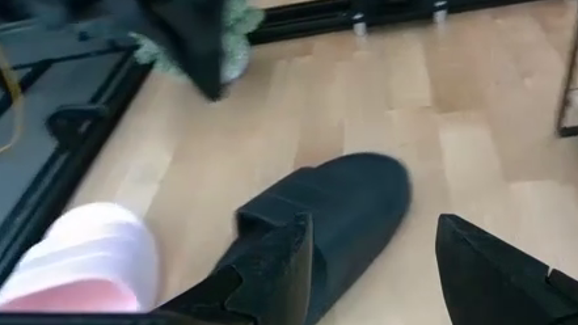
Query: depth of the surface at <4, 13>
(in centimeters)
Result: Around 358.8 cm
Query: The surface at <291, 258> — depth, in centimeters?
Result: Around 7.7 cm
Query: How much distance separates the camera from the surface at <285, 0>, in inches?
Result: Around 26.9 in
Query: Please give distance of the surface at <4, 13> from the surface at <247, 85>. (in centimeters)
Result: Around 388.8 cm
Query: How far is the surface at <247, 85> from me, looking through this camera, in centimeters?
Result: Around 54.3 cm
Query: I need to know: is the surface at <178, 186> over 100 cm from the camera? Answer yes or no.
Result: No
